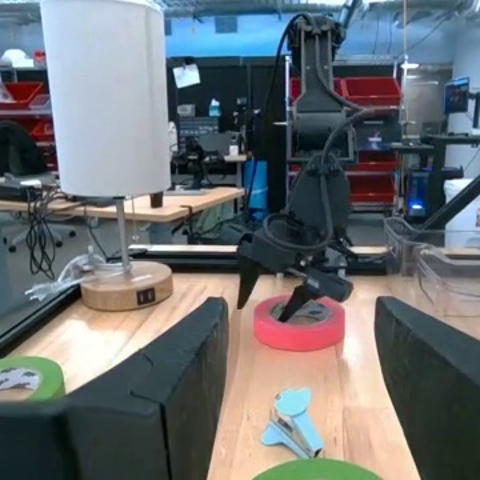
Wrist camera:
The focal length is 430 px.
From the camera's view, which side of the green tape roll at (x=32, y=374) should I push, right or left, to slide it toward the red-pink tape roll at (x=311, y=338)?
Left
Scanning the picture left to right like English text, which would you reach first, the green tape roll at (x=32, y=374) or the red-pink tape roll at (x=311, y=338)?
The green tape roll
